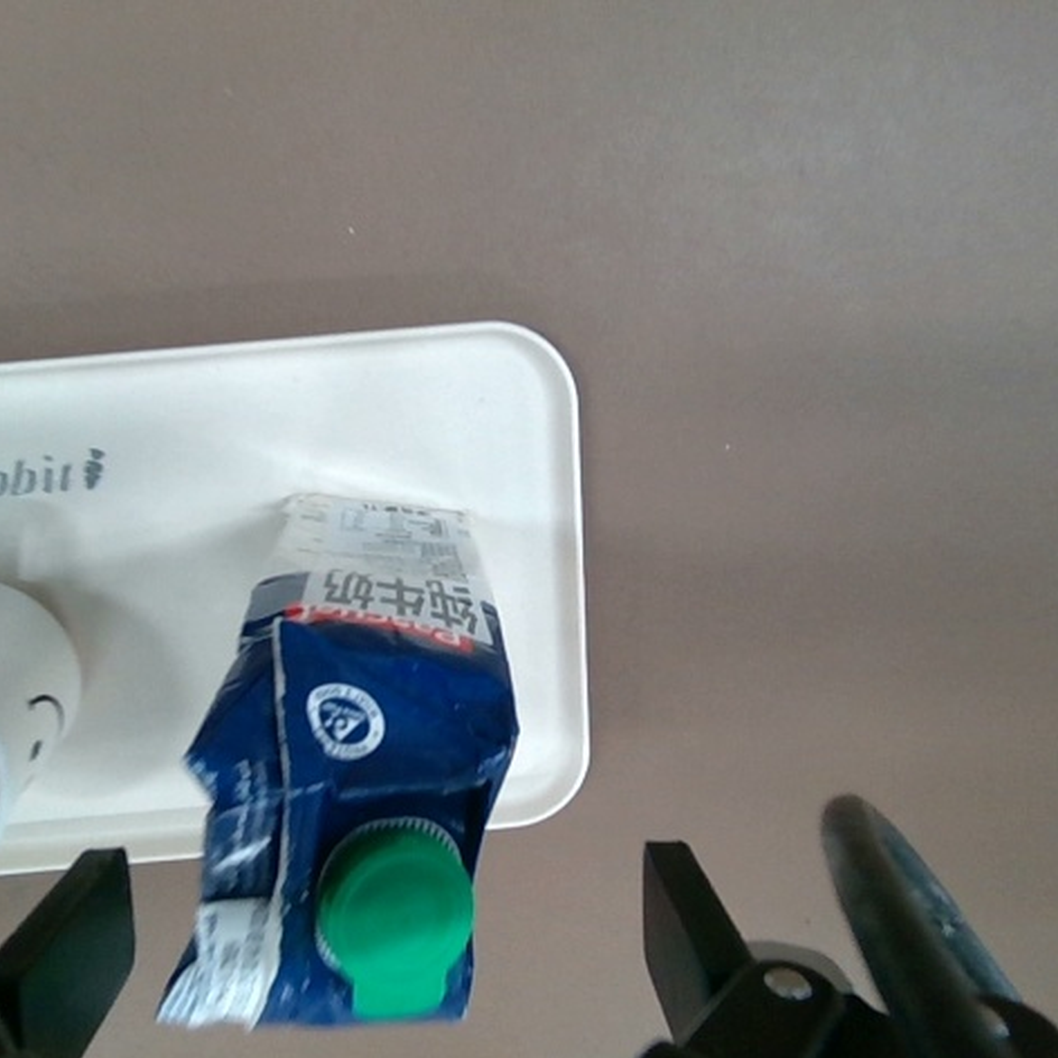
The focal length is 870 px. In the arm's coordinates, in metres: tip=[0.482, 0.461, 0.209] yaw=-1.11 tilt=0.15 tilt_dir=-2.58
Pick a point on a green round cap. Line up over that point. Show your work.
Green round cap: at (397, 891)
Where the gripper would land: (389, 821)
Offset right in the picture ≈ 0.002 m
Offset up in the picture ≈ -0.009 m
Picture right, in the arm's axes = (cos(yaw), sin(yaw)) = (cos(-1.11), sin(-1.11)) = (0.445, -0.896)
Picture up, in the arm's axes = (-sin(yaw), cos(yaw)) = (0.896, 0.445)
Move = offset right · picture right + offset up · picture up = 0.002 · (0.445, -0.896) + (-0.009) · (0.896, 0.445) = (-0.007, -0.006) m
Goal = tip + move = (0.482, 0.461) + (-0.007, -0.006) = (0.475, 0.455) m
Distance to move = √((-0.007)² + (-0.006)²) = 0.009 m
Lined up before moving (within 0.02 m)? 0.009 < 0.02, so yes
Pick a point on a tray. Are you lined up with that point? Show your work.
Tray: at (122, 483)
Where the gripper would land: (389, 821)
Offset right in the picture ≈ -0.113 m
Offset up in the picture ≈ 0.035 m
Picture right, in the arm's axes = (cos(yaw), sin(yaw)) = (cos(-1.11), sin(-1.11)) = (0.445, -0.896)
Picture up, in the arm's axes = (-sin(yaw), cos(yaw)) = (0.896, 0.445)
Move = offset right · picture right + offset up · picture up = -0.113 · (0.445, -0.896) + 0.035 · (0.896, 0.445) = (-0.019, 0.117) m
Goal = tip + move = (0.482, 0.461) + (-0.019, 0.117) = (0.463, 0.578) m
Distance to move = √((-0.019)² + 0.117²) = 0.119 m
Lined up (within 0.02 m)? 0.119 ≥ 0.02, so no
